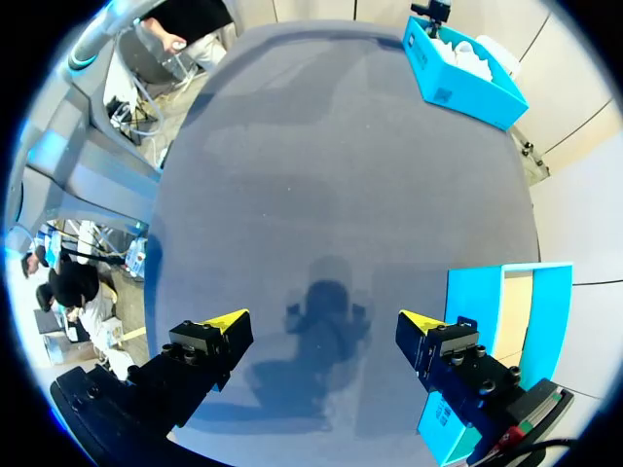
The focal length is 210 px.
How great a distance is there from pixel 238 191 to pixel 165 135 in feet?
6.16

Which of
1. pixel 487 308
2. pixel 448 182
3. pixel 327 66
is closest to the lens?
pixel 487 308

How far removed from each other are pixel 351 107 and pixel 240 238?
14.11 inches

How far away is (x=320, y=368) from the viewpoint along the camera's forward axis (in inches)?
11.94

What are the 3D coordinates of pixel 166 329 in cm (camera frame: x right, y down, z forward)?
(-34.4, 19.6, 31.5)

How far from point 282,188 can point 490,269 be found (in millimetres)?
423

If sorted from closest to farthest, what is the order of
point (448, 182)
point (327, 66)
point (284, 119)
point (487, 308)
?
point (487, 308)
point (448, 182)
point (284, 119)
point (327, 66)

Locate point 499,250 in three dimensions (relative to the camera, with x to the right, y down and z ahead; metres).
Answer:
(0.378, 0.024, 0.324)

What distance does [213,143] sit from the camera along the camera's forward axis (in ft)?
1.24

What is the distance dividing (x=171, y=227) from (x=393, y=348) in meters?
0.50

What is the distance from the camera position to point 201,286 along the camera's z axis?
0.33 metres

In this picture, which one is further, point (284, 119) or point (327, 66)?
point (327, 66)

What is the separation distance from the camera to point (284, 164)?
1.187 feet

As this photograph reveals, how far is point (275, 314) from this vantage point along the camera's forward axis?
0.32m

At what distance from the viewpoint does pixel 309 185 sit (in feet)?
1.16

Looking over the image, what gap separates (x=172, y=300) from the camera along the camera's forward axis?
0.33 meters

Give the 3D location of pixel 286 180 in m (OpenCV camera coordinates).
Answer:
(-0.070, -0.107, 0.357)

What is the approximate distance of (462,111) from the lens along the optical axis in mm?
372

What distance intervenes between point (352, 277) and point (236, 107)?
0.47m

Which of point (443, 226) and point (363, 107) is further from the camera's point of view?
point (363, 107)

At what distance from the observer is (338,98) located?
0.39m

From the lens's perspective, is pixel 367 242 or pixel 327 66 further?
pixel 327 66

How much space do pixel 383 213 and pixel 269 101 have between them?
36.8cm
